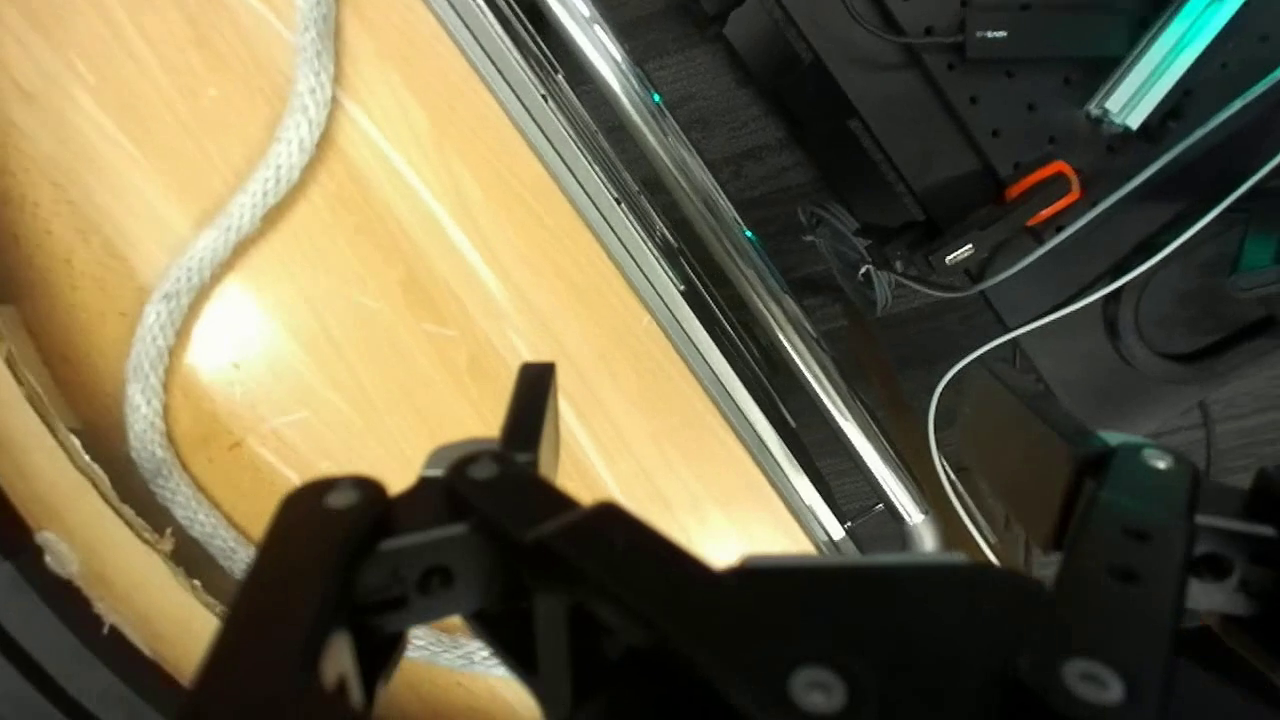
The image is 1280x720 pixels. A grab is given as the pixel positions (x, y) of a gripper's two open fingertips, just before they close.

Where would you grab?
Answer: [[1023, 157], [1073, 243]]

